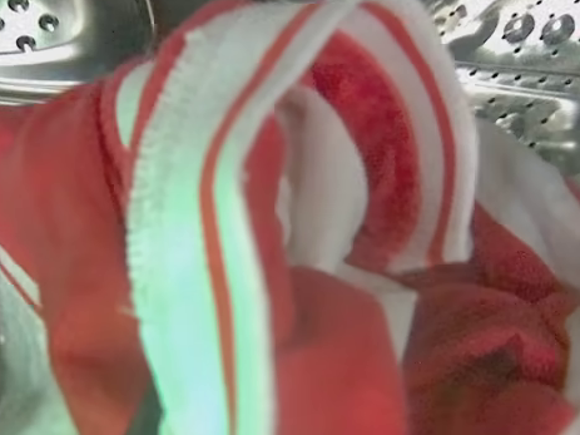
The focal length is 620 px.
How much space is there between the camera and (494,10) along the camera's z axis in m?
0.300

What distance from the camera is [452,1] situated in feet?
1.047

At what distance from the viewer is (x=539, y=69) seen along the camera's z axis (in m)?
0.271

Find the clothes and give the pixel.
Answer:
(337, 238)

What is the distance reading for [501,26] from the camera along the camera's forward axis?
0.294 meters
